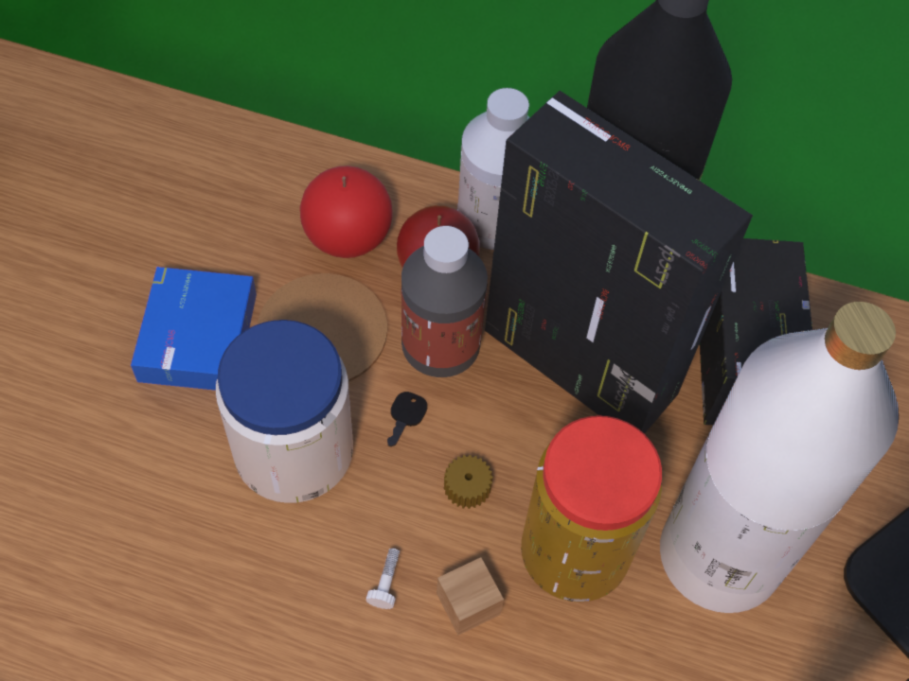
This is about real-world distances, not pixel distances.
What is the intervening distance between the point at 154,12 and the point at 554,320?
1649 millimetres

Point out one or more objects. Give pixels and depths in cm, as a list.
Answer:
- bottle (442,305): 84.4 cm
- key (406,413): 90.7 cm

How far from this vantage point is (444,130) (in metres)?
2.149

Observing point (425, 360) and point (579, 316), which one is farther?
point (425, 360)

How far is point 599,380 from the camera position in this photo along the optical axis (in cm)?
87.7

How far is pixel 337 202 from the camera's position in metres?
0.926

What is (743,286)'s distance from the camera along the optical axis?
0.889m

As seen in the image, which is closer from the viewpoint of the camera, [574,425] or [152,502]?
[574,425]

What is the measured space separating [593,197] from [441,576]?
273 mm

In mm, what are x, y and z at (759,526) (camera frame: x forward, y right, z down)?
(711, 178, 108)

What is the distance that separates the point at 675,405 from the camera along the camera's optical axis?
92.2 cm

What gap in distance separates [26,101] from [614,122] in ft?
1.799

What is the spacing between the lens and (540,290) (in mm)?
847

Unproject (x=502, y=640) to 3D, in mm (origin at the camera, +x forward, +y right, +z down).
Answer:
(826, 32, 204)

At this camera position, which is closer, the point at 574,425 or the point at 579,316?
the point at 574,425

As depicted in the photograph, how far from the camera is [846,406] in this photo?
2.025 ft

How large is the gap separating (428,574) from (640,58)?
375mm

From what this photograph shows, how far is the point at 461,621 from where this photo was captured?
80.3cm
